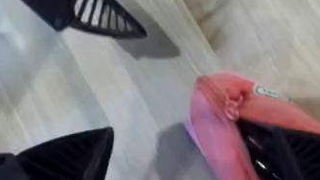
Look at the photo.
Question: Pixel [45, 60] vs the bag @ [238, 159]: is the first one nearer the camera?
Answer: No

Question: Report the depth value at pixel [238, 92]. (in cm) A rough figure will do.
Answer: About 28 cm

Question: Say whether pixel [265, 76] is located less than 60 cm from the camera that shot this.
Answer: Yes

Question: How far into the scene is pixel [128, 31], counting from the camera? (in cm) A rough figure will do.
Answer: About 28 cm

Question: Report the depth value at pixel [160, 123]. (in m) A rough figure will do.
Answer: About 0.38 m

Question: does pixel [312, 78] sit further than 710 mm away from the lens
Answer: No

